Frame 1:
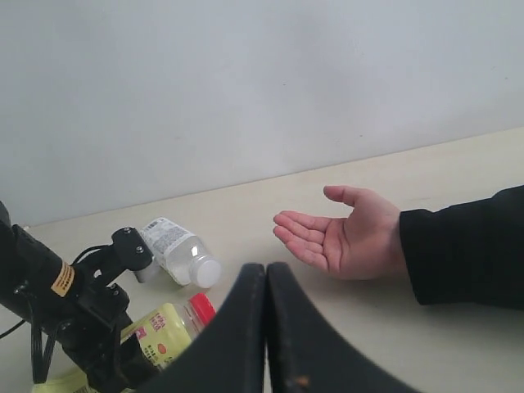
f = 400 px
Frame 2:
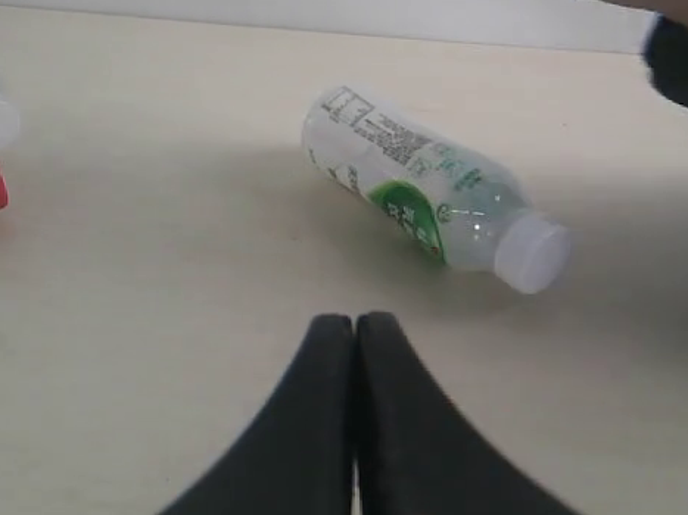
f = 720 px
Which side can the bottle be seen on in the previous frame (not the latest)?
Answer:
left
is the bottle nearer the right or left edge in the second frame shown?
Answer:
right
